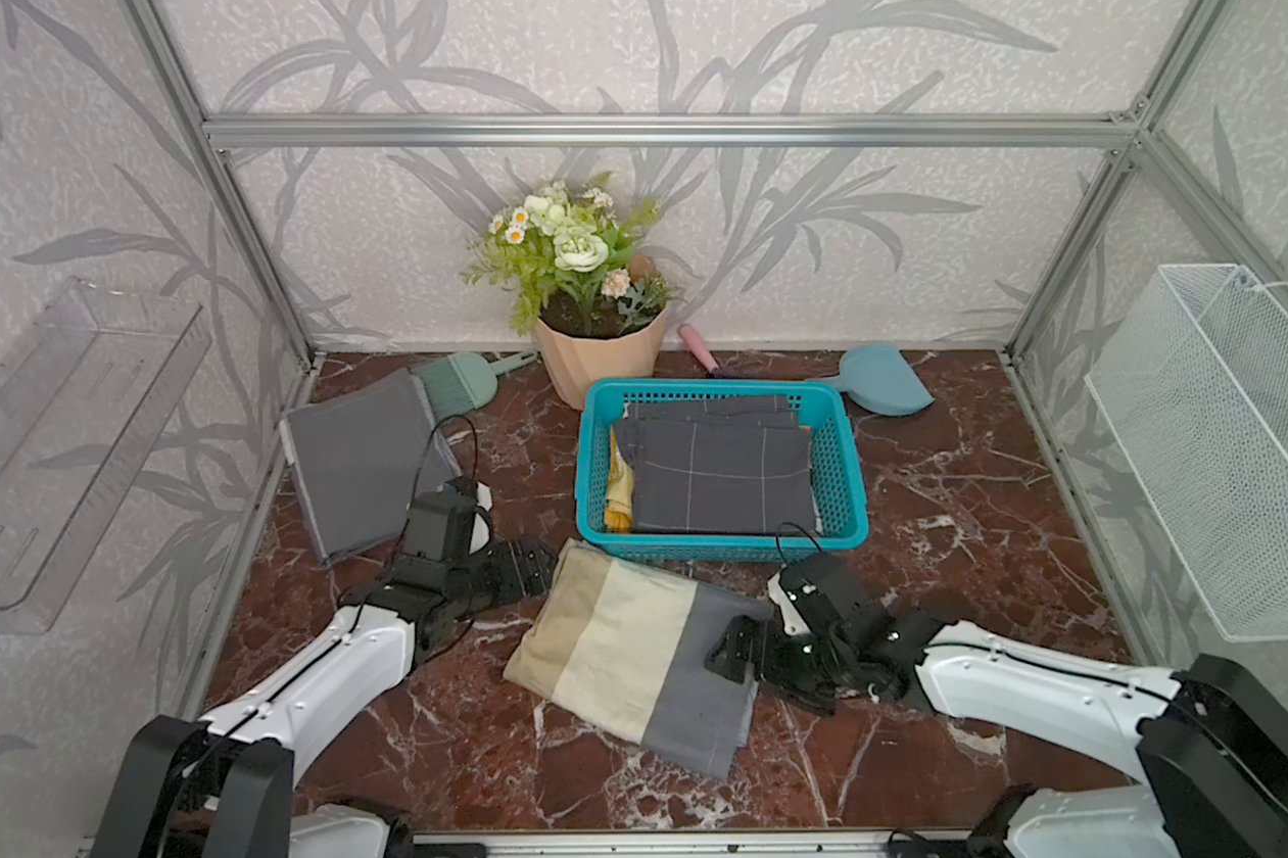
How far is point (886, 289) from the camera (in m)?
1.20
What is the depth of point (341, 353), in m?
1.26
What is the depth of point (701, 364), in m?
1.21
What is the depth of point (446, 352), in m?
1.23
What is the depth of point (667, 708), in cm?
86.5
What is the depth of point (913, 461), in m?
1.10
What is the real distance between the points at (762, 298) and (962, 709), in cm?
74.8
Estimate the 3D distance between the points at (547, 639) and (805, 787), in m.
0.33
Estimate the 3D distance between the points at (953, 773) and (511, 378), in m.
0.80
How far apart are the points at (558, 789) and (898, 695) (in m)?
0.39
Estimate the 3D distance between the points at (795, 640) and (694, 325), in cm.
60.1
